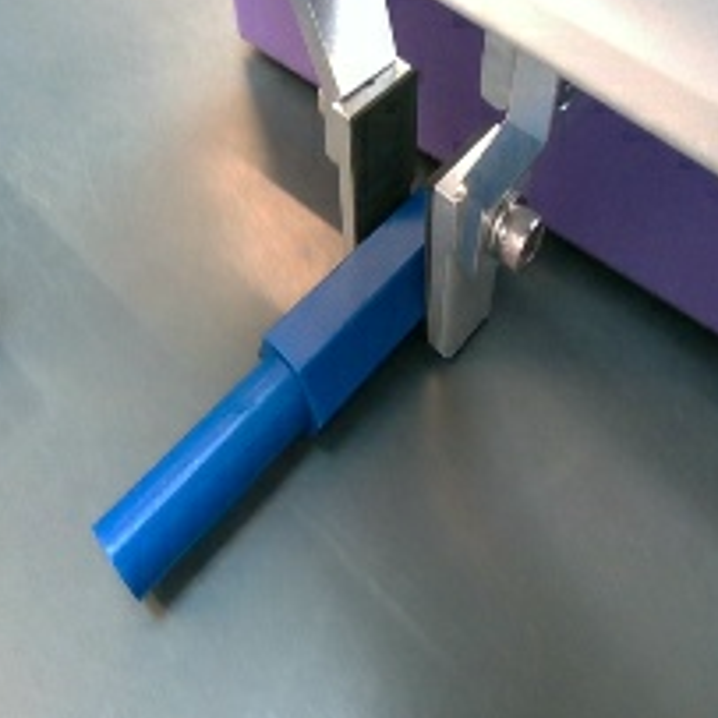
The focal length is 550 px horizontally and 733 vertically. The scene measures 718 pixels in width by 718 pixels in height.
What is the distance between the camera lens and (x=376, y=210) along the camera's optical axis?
0.15 meters

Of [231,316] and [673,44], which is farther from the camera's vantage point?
[231,316]

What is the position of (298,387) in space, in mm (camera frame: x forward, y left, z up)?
(127, 14, -5)

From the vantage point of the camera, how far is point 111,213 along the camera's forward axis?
0.18 m

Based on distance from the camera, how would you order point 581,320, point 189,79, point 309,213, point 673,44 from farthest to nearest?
point 189,79 > point 309,213 > point 581,320 > point 673,44

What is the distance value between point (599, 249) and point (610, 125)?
0.090 feet

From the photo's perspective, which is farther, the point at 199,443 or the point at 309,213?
the point at 309,213

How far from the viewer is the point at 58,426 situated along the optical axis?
140mm

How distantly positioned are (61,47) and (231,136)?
90 millimetres

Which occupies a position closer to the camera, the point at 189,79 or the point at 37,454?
the point at 37,454

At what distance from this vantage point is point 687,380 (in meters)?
0.14

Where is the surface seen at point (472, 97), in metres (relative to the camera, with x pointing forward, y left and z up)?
(0.157, -0.032, 0.055)

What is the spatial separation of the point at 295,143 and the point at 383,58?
59 millimetres

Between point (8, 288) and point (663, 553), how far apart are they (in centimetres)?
18.1

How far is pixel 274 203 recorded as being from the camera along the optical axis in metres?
0.18

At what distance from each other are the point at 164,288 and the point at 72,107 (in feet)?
0.28

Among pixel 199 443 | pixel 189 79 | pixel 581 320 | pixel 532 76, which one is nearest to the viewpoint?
pixel 532 76

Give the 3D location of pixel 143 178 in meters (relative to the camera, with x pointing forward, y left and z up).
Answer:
(0.187, 0.071, 0.044)

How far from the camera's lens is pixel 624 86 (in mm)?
68

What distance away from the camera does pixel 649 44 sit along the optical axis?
0.211 ft

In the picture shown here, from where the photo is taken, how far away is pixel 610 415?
0.13 m

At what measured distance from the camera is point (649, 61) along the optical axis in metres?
0.07

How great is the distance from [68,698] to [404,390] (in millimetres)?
88
